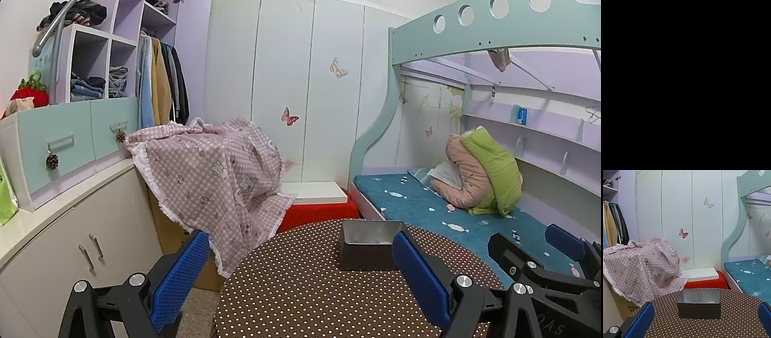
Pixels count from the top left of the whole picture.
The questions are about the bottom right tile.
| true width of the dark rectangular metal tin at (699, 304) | 5.5 inches |
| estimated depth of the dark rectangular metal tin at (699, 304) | 15.5 inches |
